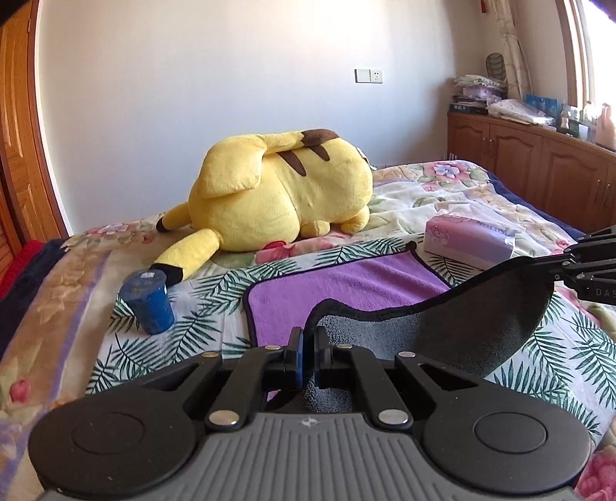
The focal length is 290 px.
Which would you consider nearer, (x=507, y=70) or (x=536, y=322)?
(x=536, y=322)

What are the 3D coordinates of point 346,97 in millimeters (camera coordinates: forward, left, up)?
(1405, -201, 956)

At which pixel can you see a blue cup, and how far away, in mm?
(148, 301), 311 mm

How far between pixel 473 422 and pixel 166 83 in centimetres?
165.6

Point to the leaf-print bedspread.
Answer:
(200, 320)

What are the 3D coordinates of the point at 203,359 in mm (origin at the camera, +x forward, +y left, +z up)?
(89, 37, -31)

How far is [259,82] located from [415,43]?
1.006m

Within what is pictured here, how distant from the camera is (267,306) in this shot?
0.373 metres

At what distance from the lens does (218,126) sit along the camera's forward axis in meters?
1.327

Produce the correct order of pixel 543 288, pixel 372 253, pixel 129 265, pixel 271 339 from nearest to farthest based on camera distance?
pixel 543 288 < pixel 271 339 < pixel 372 253 < pixel 129 265

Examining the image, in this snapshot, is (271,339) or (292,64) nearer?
(271,339)

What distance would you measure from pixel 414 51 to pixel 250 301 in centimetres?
181.0

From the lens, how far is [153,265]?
0.426m

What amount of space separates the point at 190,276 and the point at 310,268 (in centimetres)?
21.1

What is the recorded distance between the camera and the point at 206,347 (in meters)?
0.320

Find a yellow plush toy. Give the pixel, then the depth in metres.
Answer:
[277, 197], 0.527 metres

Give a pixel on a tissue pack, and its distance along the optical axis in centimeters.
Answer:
(472, 241), 40.5 centimeters

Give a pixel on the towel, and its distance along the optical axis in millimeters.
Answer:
(347, 289), 391 millimeters

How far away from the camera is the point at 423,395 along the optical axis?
69mm

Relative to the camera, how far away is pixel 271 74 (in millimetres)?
1253

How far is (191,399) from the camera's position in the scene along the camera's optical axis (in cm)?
6.7

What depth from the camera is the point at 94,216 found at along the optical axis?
1.341m
